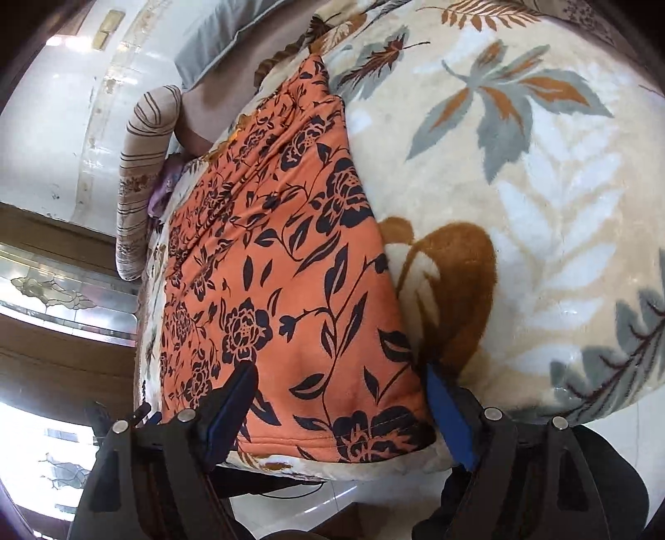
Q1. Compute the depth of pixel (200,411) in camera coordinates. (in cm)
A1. 7.4cm

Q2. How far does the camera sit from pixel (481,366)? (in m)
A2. 0.098m

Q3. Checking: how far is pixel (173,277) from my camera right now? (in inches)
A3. 15.5in

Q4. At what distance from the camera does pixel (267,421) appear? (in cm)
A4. 17.2cm

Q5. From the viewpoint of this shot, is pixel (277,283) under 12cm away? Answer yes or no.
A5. no

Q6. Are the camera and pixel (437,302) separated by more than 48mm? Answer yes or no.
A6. yes

